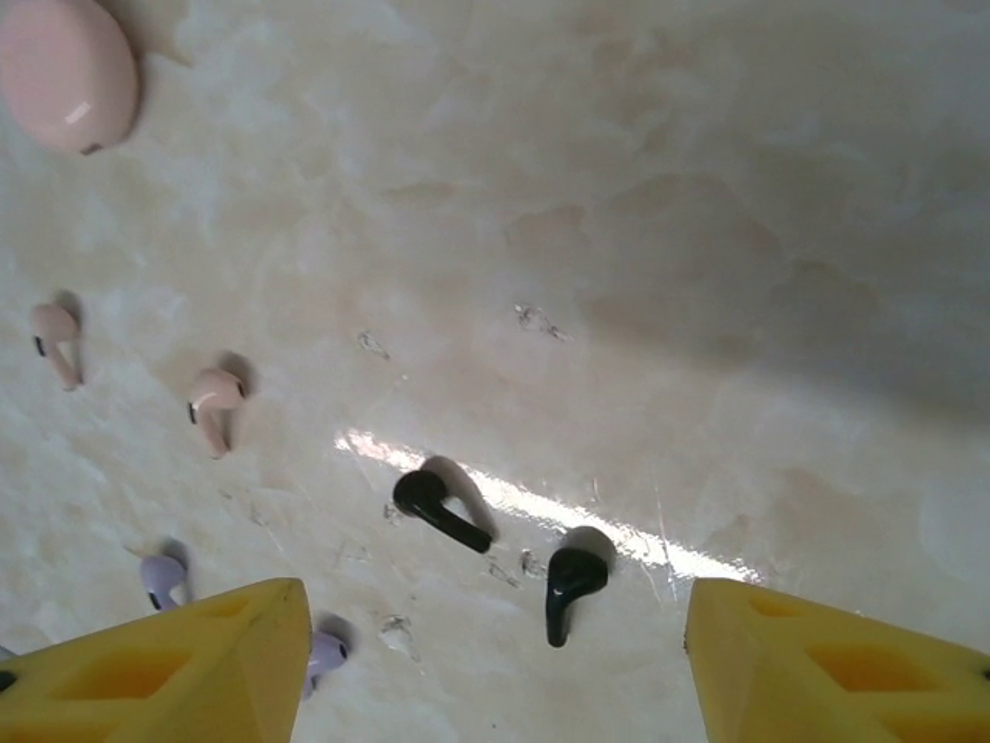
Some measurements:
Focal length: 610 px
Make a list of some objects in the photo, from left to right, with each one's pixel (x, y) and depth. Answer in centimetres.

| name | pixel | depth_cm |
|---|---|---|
| pink wireless earbud | [51, 324] | 22.1 |
| pink earbud case | [68, 73] | 18.5 |
| pink wireless earbud | [160, 575] | 22.3 |
| pink wireless earbud | [215, 390] | 19.7 |
| black wireless earbud | [423, 494] | 17.5 |
| black wireless earbud | [573, 573] | 16.3 |

